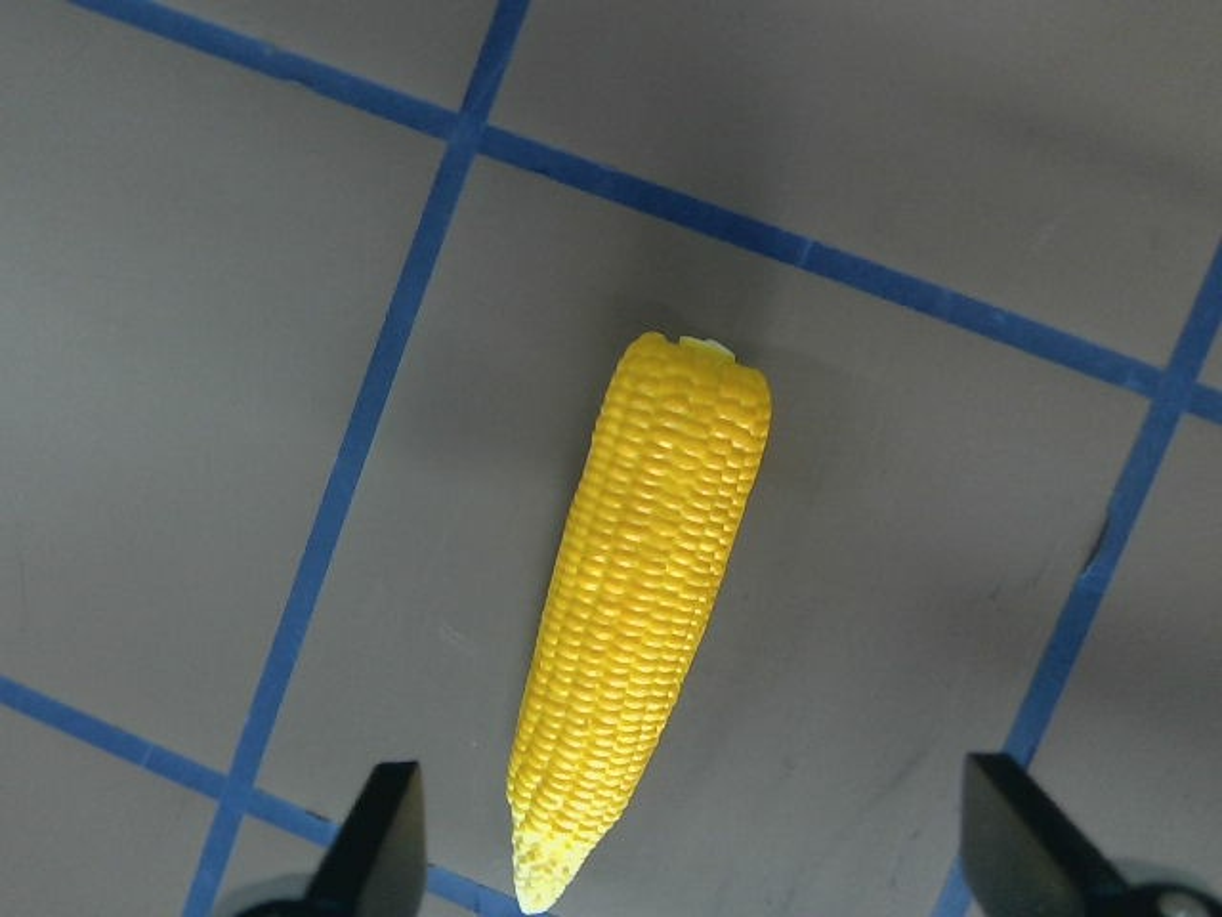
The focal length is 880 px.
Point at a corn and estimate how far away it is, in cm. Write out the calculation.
Position in the image: (676, 449)
Opposite edges: (547, 604), (693, 650)
Size in the image = √((693 - 547)² + (650 - 604)²) = 153 px
True size ≈ 4.5 cm
Depth = focal length · true size / size in the image = 880 · 4.5 / 153 = 25.9 cm
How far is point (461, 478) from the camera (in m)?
0.294
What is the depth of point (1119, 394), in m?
0.273
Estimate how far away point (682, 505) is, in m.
0.243
